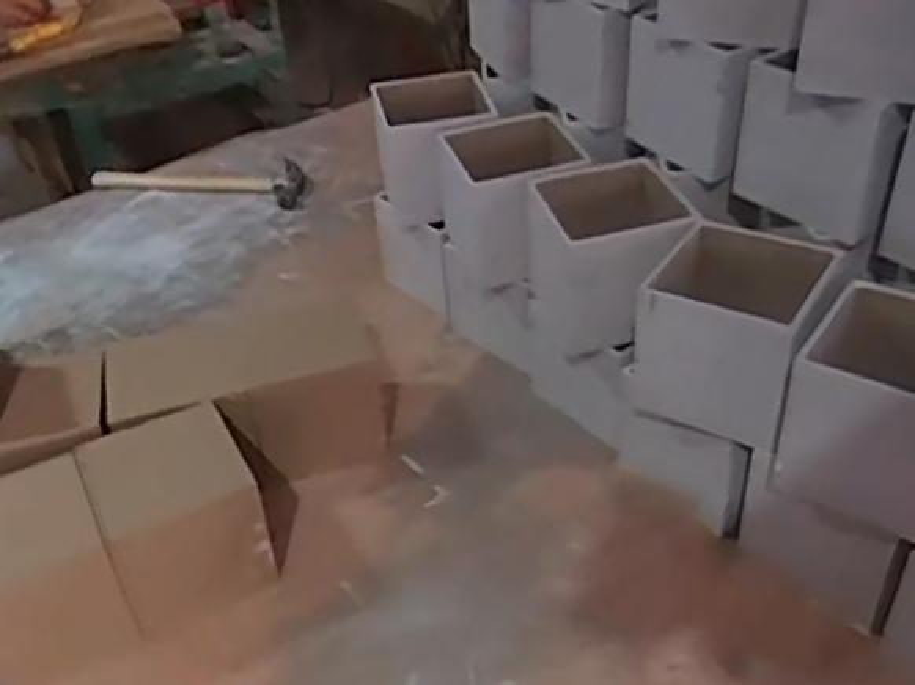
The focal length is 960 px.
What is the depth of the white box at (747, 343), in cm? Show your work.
Opposite edges: (769, 233), (702, 431)
True span across the line of sight ≈ 15.3 cm
Span in the image = √((769 − 702)² + (431 − 233)²) = 209 px
Distance from the camera = focal length × true span ÷ span in the image = 960 × 15.3 ÷ 209 = 70.3 cm
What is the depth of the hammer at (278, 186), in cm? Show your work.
Opposite edges: (91, 183), (307, 183)
True span across the line of sight ≈ 28.5 cm
Span in the image = 307 − 91 = 216 px
Distance from the camera = focal length × true span ÷ span in the image = 960 × 28.5 ÷ 216 = 126.7 cm
